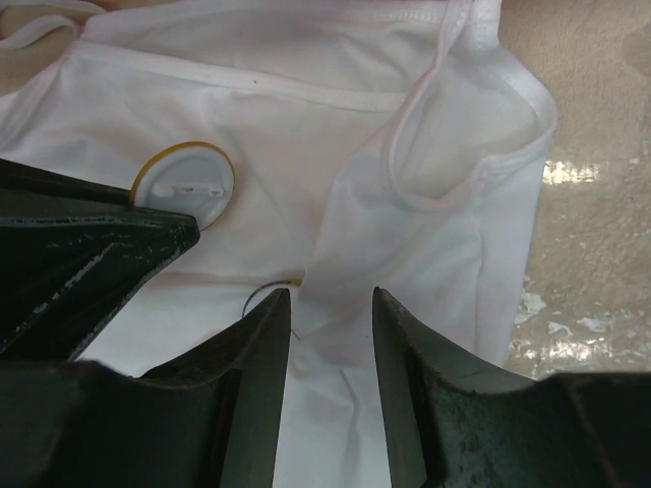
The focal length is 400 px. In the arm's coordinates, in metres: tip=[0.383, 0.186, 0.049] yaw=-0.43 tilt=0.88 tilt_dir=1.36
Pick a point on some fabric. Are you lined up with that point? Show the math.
Fabric: pixel (353, 112)
Where the gripper would land if lowered vertically: (341, 292)
Error right in the image ≈ 0.003 m
Error up in the image ≈ 0.076 m
Image right, in the arm's axes = (cos(yaw), sin(yaw)) = (cos(-0.43), sin(-0.43)) = (0.909, -0.417)
Image up, in the arm's axes = (-sin(yaw), cos(yaw)) = (0.417, 0.909)
Move = error right × image right + error up × image up = 0.003 × (0.909, -0.417) + 0.076 × (0.417, 0.909) = (0.034, 0.068) m
Goal = tip + move = (0.383, 0.186) + (0.034, 0.068) = (0.417, 0.254) m
Distance to move = √(0.034² + 0.068²) = 0.076 m
Lined up (within 0.02 m)? 0.076 ≥ 0.02, so no
